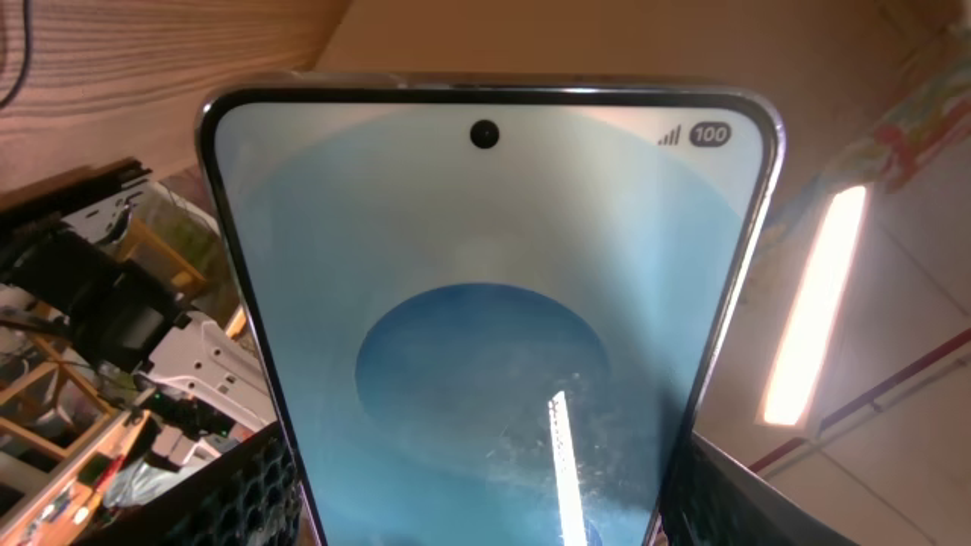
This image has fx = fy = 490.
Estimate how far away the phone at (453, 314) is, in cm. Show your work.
True size ≈ 7.4 cm
Edges: (249, 314), (729, 314)
Size in the image = 729 - 249 = 480 px
Distance from the camera = focal length × true size / size in the image = 490 × 7.4 / 480 = 7.6 cm
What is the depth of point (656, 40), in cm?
76.4
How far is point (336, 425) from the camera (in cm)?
8.8
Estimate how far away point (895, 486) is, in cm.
196.8
